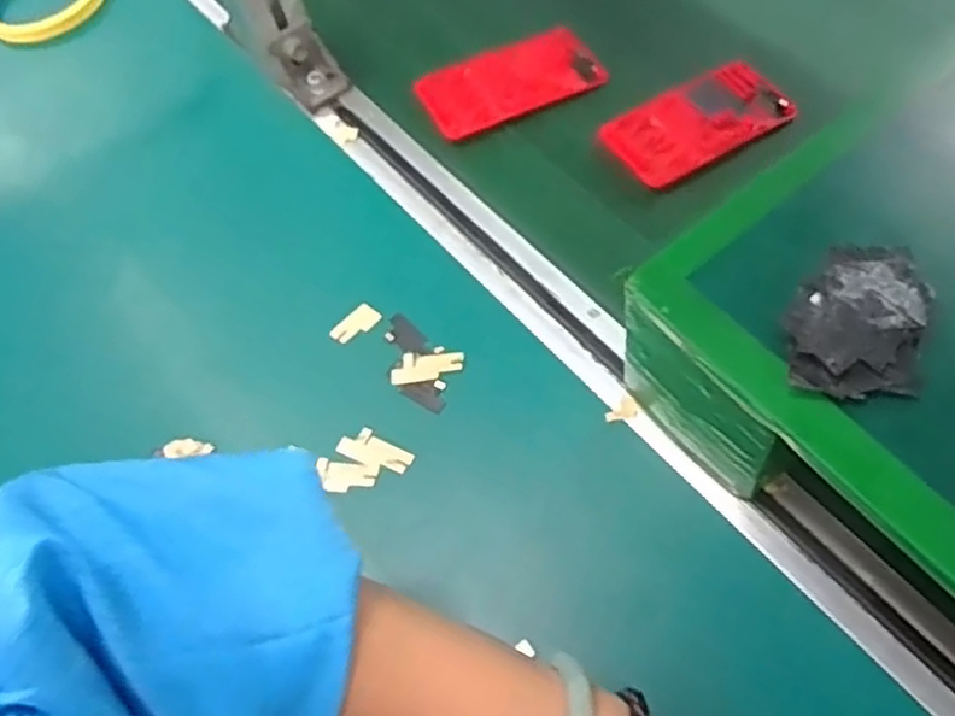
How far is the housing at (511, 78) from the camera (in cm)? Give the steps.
Endpoints: (428, 116), (592, 52)
Actual size ~ 12.2 cm
Apparent size = sqrt((592 - 428)**2 + (116 - 52)**2) = 176 px
Focal length ~ 850 px
Distance = focal length * actual size / apparent size = 850 * 12.2 / 176 = 58.9 cm
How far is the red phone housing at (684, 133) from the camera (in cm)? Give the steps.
Endpoints: (621, 163), (771, 83)
Actual size ~ 11.3 cm
Apparent size = sqrt((771 - 621)**2 + (163 - 83)**2) = 170 px
Distance = focal length * actual size / apparent size = 850 * 11.3 / 170 = 56.5 cm
